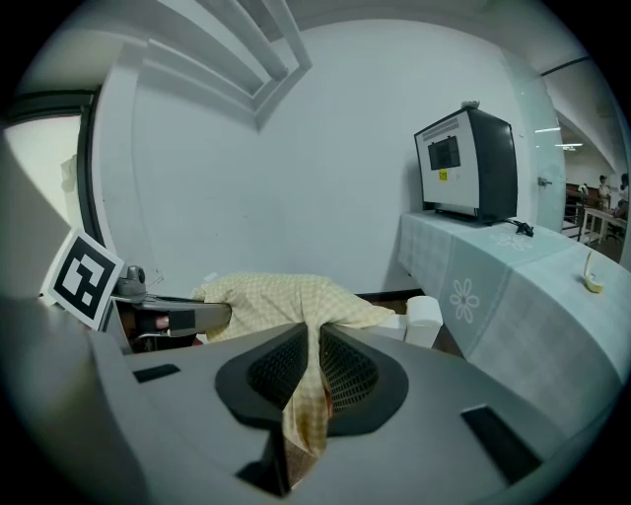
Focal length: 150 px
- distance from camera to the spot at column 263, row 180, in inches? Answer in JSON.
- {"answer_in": 40.2}
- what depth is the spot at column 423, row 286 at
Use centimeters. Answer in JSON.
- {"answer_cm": 68.5}
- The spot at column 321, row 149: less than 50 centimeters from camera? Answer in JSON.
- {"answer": false}
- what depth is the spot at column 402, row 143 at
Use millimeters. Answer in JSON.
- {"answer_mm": 787}
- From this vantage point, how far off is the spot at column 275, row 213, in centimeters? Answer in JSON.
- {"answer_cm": 115.3}
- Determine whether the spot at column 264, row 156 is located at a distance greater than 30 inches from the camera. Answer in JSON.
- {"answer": true}
